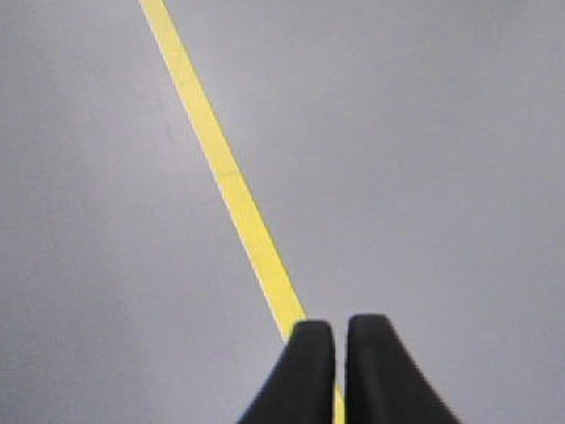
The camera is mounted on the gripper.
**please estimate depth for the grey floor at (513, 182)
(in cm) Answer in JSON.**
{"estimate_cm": 164.9}

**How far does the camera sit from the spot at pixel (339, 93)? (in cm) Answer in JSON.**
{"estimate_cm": 172.6}

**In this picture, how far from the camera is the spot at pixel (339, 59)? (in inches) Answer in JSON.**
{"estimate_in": 71.1}

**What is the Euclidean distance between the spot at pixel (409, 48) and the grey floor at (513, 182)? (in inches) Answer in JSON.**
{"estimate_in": 18.3}

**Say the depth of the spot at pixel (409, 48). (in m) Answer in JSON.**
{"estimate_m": 1.893}

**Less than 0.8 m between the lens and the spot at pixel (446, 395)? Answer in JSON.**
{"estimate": false}

